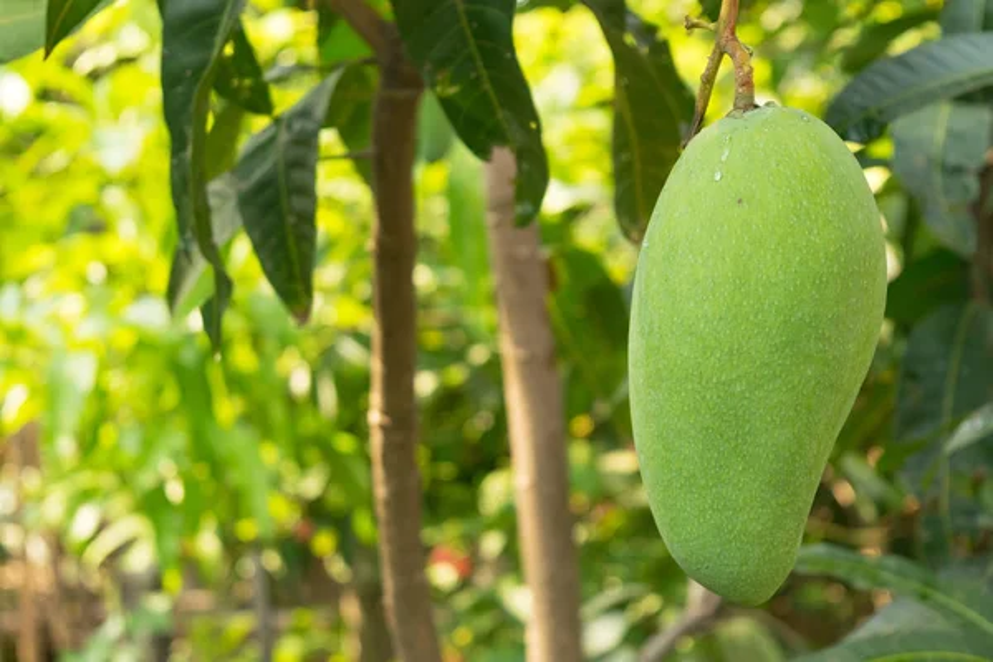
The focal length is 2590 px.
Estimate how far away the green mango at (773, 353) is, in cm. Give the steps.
Endpoints: (817, 117), (673, 558)
Physical size: about 13.7 cm
Size in pixels = sqrt((817 - 673)^2 + (558 - 117)^2) = 464 px
Distance = focal length * physical size / size in pixels = 2590 * 13.7 / 464 = 76.5 cm
